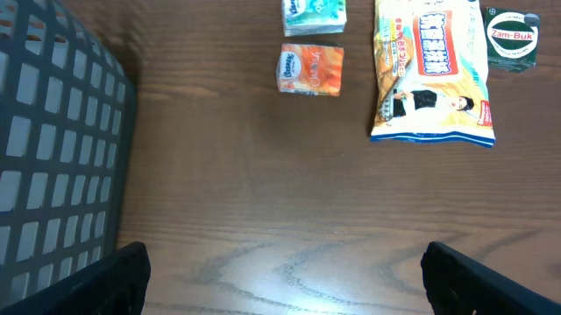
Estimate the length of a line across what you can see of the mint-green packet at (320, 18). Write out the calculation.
Physical size: about 7.3 cm
Opposite edges: (283, 18), (346, 18)
Size in pixels = 346 - 283 = 63 px
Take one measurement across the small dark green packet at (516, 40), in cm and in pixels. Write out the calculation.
Physical size: about 5.5 cm
Opposite edges: (487, 38), (537, 43)
Size in pixels = sqrt((537 - 487)^2 + (43 - 38)^2) = 50 px
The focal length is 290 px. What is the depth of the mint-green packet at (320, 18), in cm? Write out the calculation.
Distance = focal length * physical size / size in pixels = 290 * 7.3 / 63 = 33.6 cm
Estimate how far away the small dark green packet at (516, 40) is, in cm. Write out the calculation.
Distance = focal length * physical size / size in pixels = 290 * 5.5 / 50 = 31.9 cm
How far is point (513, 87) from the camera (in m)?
0.34
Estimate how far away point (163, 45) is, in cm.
36.5
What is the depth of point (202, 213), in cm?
33.9
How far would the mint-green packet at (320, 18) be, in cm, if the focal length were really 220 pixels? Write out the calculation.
Distance = focal length * physical size / size in pixels = 220 * 7.3 / 63 = 25.5 cm
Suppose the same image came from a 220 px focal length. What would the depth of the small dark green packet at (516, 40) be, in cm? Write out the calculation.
Distance = focal length * physical size / size in pixels = 220 * 5.5 / 50 = 24.2 cm
